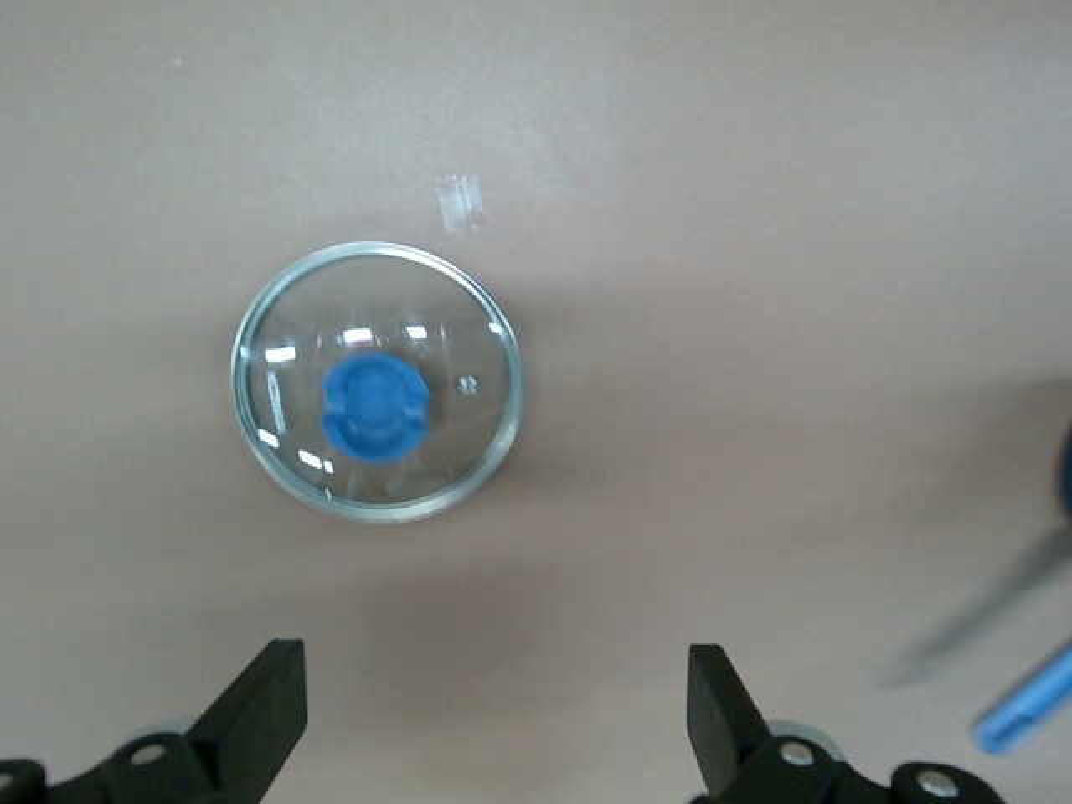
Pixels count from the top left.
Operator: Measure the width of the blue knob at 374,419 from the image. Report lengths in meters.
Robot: 0.06 m
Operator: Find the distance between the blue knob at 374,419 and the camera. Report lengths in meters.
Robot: 0.38 m
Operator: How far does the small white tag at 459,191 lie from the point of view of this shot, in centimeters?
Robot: 37 cm
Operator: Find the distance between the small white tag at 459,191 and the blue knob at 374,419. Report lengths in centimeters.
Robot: 14 cm
